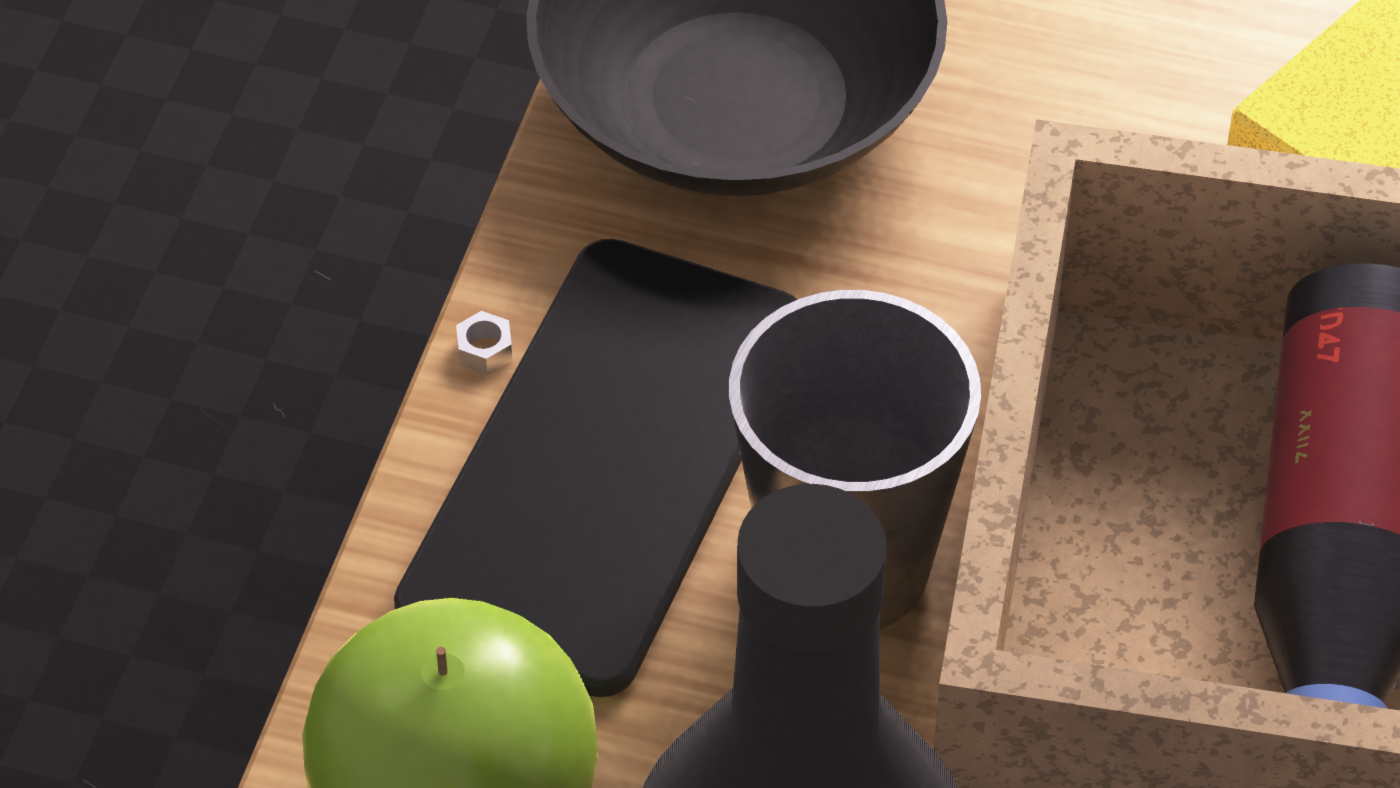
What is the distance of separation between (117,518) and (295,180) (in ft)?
0.820

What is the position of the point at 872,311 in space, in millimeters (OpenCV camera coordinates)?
(49, -23, 1102)

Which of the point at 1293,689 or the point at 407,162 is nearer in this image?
the point at 1293,689

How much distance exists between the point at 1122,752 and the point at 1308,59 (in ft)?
0.896

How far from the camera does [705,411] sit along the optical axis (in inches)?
46.19

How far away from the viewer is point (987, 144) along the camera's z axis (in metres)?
1.247

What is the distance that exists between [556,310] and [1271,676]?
24.5cm

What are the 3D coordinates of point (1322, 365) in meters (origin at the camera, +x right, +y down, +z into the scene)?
(0.177, -0.008, 1.113)

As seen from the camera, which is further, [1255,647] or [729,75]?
[729,75]

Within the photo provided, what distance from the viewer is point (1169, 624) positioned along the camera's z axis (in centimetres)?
113.3

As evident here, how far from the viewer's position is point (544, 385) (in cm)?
117.9

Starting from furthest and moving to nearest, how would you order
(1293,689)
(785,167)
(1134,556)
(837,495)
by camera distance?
(785,167)
(1134,556)
(1293,689)
(837,495)

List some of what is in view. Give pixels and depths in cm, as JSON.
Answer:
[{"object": "cup", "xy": [861, 417], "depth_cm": 113.4}, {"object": "bowl", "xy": [737, 83], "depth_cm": 125.7}]

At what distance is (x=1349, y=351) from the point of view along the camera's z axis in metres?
1.111

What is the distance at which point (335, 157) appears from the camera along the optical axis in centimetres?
225.8

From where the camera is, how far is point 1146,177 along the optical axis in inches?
45.10

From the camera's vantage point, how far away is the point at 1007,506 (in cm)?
107.0

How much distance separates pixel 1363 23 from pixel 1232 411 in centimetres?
13.8
